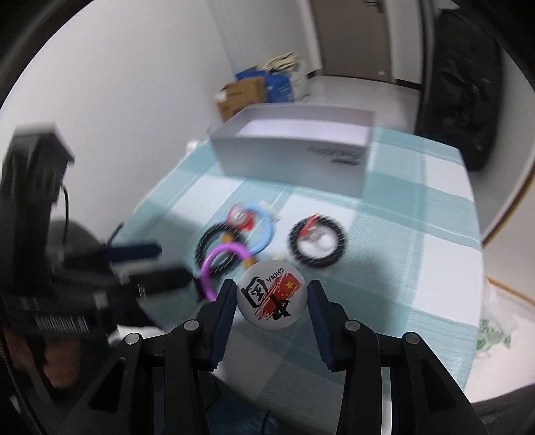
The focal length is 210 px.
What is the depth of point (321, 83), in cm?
169.1
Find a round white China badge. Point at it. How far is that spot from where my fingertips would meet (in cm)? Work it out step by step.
Where the fingertips would meet: at (274, 288), depth ~ 12.9 cm
Round white China badge: at (271, 292), depth ~ 11.5 cm
Ahead = object depth - fingertip depth = 11.5 - 12.9 = -1.4 cm
Right of the fingertips ~ -0.2 cm
Down from the fingertips ~ -0.2 cm
Distance = sqrt(ahead**2 + right**2 + down**2) = sqrt((-1.4)**2 + (-0.2)**2 + (-0.2)**2) = 1.4 cm
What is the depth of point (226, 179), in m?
0.263
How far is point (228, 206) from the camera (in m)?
0.230
